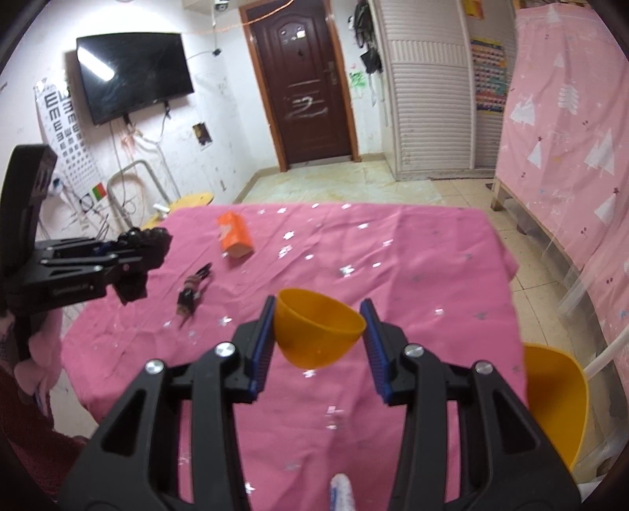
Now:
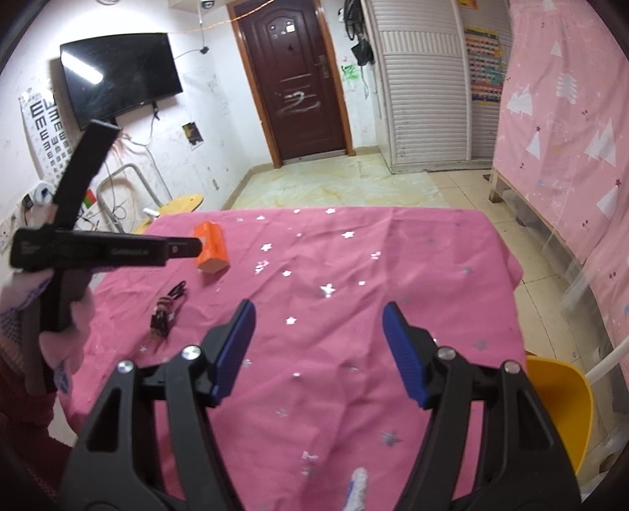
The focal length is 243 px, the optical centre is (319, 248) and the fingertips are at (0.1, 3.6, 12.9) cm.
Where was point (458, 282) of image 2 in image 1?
[460, 265]
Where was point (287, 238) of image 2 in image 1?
[308, 227]
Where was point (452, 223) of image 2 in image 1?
[454, 218]
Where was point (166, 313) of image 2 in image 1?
[193, 291]
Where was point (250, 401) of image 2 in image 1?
[277, 365]
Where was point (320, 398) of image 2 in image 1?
[344, 359]
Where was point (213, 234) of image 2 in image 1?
[238, 222]
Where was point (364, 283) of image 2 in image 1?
[379, 265]
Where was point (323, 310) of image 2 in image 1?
[343, 287]
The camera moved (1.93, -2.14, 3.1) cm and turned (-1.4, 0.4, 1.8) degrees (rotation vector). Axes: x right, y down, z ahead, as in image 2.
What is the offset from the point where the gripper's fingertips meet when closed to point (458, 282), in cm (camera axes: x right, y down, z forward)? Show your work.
Match in image 1: (460, 265)
Lens distortion: too large to triangulate
Estimated depth ≈ 18.3 cm
Right of the camera ≈ 12.0 cm
Down from the camera ≈ 3.0 cm
From the fingertips = (right, down, depth) − fingertips = (12.0, 3.0, 18.3) − (0.1, 3.6, 12.9) = (11.9, -0.6, 5.4) cm
Would the fingertips close on that exact spot? no
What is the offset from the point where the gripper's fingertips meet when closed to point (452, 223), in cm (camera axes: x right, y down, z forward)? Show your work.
Match in image 1: (454, 218)
Lens distortion: too large to triangulate
Estimated depth ≈ 23.9 cm
Right of the camera ≈ 14.8 cm
Down from the camera ≈ -2.8 cm
From the fingertips = (right, down, depth) − fingertips = (14.8, -2.8, 23.9) − (0.1, 3.6, 12.9) = (14.7, -6.4, 11.0) cm
Would the fingertips close on that exact spot? no
